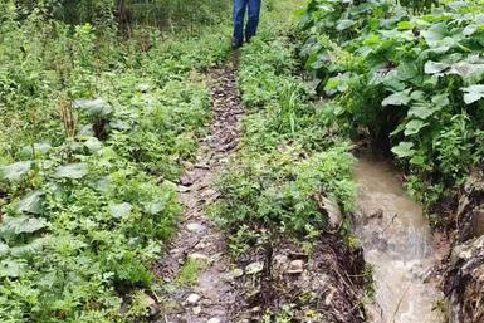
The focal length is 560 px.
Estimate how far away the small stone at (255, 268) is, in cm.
334.2
